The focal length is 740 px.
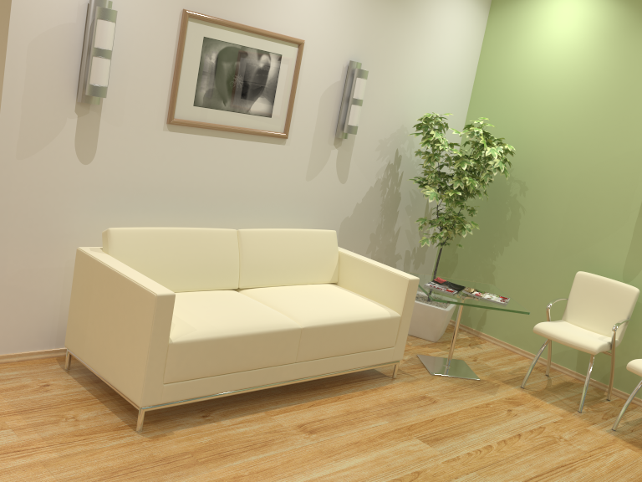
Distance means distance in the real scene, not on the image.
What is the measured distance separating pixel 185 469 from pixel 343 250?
93.7 inches

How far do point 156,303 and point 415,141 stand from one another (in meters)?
3.32

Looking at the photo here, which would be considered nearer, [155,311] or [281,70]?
[155,311]

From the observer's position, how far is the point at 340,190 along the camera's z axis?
5.85 m

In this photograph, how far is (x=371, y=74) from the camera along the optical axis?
226 inches

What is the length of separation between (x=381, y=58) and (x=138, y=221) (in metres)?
2.35

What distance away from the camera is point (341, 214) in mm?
5928

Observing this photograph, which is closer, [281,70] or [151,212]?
[151,212]

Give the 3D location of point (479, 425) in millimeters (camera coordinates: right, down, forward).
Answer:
(1000, 1164, 4672)

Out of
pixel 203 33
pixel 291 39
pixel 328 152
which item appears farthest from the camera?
pixel 328 152

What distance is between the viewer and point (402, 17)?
581 centimetres

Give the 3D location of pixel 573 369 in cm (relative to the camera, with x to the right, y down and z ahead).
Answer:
(204, 104, 599)

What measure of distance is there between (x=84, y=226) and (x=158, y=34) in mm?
1223

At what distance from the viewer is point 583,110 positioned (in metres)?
5.91

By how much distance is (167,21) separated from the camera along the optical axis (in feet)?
14.6

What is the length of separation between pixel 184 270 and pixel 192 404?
2.64 ft

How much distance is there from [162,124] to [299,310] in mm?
1436

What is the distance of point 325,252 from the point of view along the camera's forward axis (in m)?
5.36

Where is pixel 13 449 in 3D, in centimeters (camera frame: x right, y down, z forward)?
(-141, 96, 342)

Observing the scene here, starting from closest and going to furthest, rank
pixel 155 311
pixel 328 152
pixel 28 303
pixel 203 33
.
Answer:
pixel 155 311 < pixel 28 303 < pixel 203 33 < pixel 328 152

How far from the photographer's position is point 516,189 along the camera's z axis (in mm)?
6353

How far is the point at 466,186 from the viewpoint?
5979 millimetres

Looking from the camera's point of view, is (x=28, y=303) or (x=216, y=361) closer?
(x=216, y=361)
